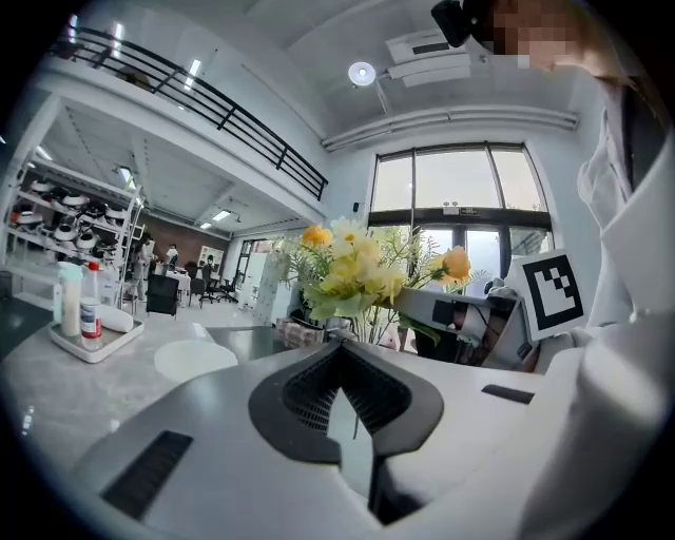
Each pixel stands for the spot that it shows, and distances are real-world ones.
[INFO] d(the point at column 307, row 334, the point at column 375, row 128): 650 cm.
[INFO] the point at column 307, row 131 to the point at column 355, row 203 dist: 343 cm.
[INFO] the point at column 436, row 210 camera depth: 383 cm.
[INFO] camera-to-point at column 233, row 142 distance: 263 cm.
